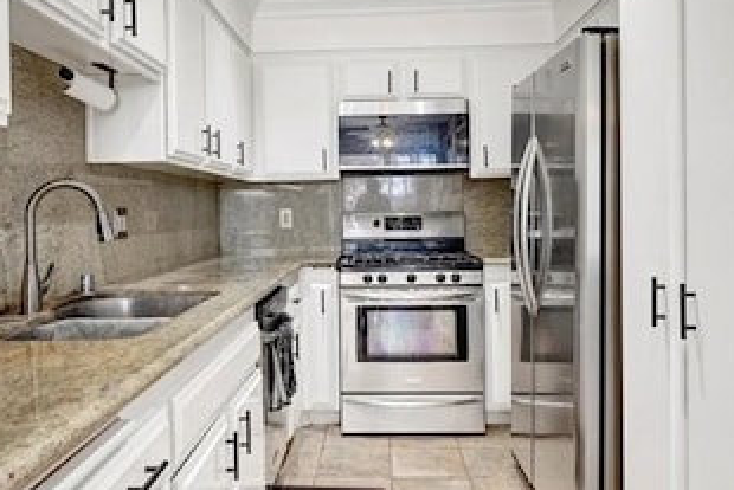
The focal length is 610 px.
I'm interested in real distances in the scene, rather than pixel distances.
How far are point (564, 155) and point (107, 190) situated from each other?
1.76 meters

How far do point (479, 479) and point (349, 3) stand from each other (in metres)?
2.70

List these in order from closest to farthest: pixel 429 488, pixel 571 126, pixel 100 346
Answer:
pixel 100 346, pixel 571 126, pixel 429 488

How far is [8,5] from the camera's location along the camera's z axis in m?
1.29

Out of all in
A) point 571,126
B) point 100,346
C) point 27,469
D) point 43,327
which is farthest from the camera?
point 571,126

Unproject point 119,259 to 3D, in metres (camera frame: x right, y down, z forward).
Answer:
(-1.02, 0.05, 2.51)

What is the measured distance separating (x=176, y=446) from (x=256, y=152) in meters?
2.64

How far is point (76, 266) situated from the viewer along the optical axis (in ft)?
7.07

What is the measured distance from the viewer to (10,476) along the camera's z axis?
73 cm

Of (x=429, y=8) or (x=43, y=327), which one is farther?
(x=429, y=8)

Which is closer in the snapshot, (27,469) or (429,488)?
(27,469)

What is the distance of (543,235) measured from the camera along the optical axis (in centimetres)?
230

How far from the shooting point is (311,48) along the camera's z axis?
369 centimetres

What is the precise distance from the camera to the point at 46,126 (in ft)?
6.47

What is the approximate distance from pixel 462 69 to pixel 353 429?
7.13 feet

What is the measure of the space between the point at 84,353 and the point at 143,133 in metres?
1.20

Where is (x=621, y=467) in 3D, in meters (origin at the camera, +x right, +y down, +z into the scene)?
(0.80, 0.69, 2.01)

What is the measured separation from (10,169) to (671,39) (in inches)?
73.2

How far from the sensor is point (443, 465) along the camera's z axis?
3.05 metres

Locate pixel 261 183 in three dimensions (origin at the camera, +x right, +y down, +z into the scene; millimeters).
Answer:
(-701, -420, 4013)

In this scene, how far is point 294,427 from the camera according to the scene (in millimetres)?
3268

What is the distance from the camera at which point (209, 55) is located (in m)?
2.77

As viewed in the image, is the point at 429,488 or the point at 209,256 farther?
the point at 209,256
